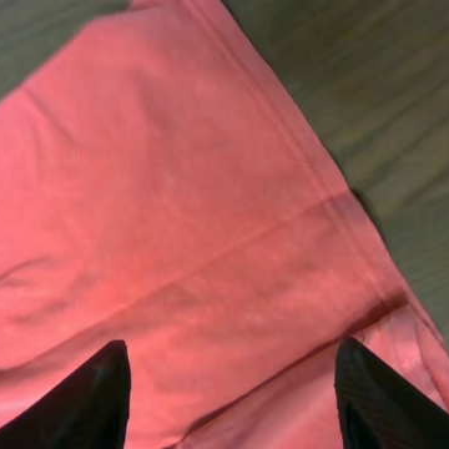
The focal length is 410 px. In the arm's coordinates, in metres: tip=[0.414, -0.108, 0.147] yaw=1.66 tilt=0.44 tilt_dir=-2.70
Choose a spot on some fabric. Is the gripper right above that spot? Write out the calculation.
Fabric: pixel (135, 213)
Going straight down, the gripper lands at: (271, 275)
Offset right in the image ~ -0.089 m
Offset up in the image ~ 0.038 m
Image right, in the arm's axes = (cos(yaw), sin(yaw)) = (cos(1.66), sin(1.66)) = (-0.089, 0.996)
Image up, in the arm's axes = (-sin(yaw), cos(yaw)) = (-0.996, -0.089)
Move = offset right * image right + offset up * image up = -0.089 * (-0.089, 0.996) + 0.038 * (-0.996, -0.089) = (-0.030, -0.092) m
New position = tip + move = (0.414, -0.108) + (-0.030, -0.092) = (0.384, -0.200) m
Distance to move = sqrt((-0.030)**2 + (-0.092)**2) = 0.097 m
Lined up (within 0.02 m)? 0.097 >= 0.02, so no
